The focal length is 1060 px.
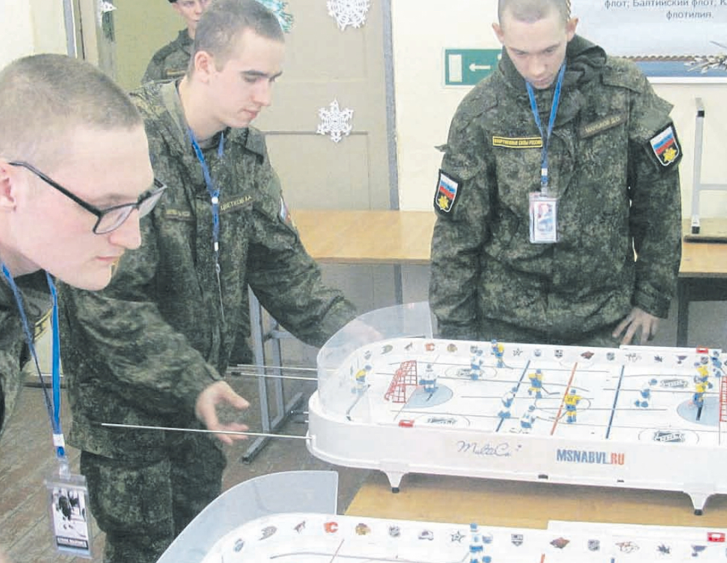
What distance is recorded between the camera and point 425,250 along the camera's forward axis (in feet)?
13.9

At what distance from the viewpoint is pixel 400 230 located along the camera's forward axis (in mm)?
4578

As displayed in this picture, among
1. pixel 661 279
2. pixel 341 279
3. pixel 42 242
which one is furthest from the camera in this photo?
pixel 341 279

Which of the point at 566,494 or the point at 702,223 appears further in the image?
the point at 702,223

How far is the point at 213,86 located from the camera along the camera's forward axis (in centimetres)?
252

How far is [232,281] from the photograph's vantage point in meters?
2.68

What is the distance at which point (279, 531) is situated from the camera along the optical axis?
191cm

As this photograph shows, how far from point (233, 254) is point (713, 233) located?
92.1 inches

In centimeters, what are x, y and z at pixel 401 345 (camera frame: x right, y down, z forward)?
(10, 16, 266)

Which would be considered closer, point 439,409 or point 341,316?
point 439,409

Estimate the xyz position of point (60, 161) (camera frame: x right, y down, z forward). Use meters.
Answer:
(-0.46, -0.18, 1.62)

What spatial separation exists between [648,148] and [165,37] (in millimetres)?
4332

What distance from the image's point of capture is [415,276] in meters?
4.64

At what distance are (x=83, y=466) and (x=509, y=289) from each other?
1.27 metres

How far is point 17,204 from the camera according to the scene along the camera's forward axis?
1.63 meters

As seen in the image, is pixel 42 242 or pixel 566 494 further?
pixel 566 494

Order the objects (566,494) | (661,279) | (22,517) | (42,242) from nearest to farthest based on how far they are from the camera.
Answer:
(42,242) → (566,494) → (661,279) → (22,517)

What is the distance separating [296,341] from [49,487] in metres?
3.26

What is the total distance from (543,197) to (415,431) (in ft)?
3.38

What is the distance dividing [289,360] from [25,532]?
1827 mm

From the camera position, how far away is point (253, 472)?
425 cm

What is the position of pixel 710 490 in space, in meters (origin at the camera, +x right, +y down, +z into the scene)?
(0.67, 0.40, 2.01)

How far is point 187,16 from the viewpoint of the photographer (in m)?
4.92
